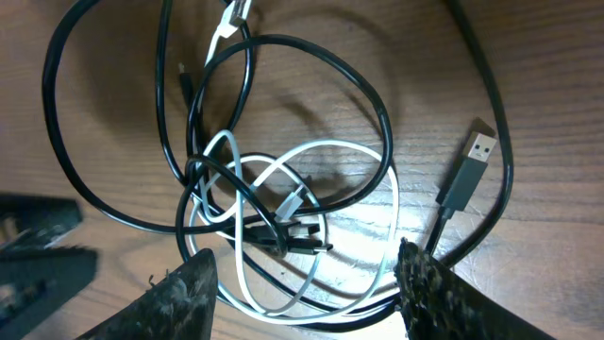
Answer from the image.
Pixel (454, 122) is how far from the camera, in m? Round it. 0.15 metres.
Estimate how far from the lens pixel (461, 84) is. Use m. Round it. 0.15 metres.
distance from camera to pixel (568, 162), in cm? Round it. 14 centimetres.
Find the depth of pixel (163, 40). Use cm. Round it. 20 centimetres.
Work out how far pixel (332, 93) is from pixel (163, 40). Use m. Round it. 0.12 metres.
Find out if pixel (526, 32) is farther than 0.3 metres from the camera Nope.
